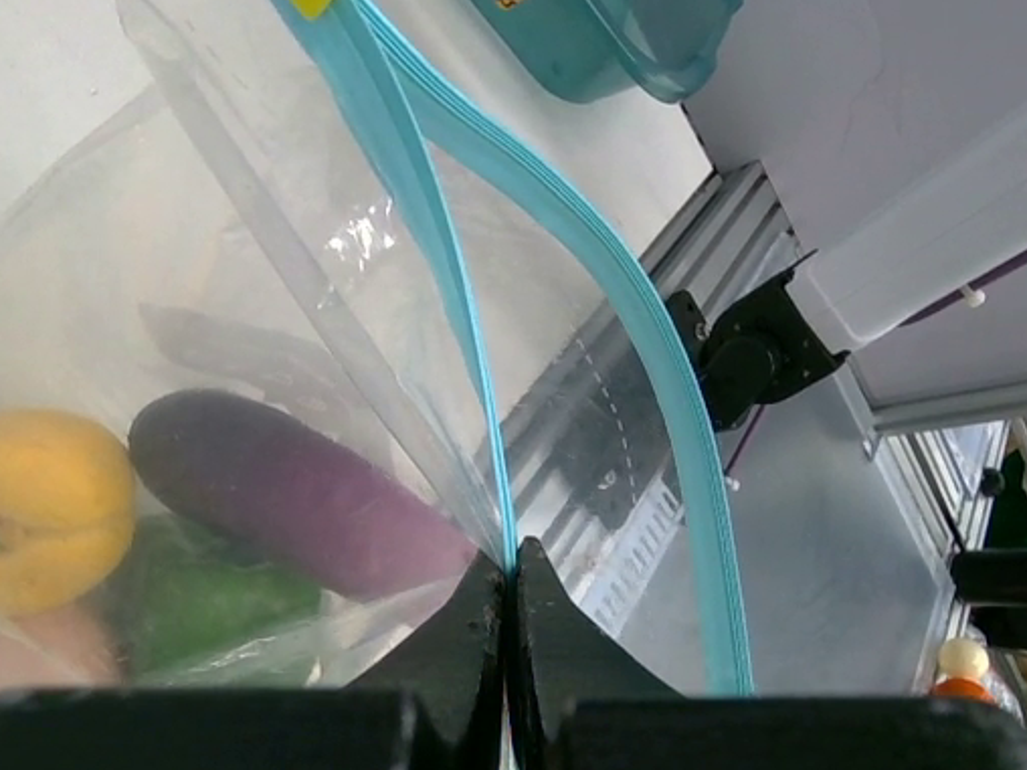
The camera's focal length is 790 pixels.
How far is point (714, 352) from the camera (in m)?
0.470
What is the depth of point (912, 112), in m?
0.636
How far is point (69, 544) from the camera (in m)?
0.285
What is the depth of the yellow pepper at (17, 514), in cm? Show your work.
Real size ~ 7.6 cm
Endpoints: (17, 409), (17, 615)
Size in the image = 615 - 409 = 206 px
Depth = focal length * real size / size in the image = 790 * 7.6 / 206 = 29.1 cm
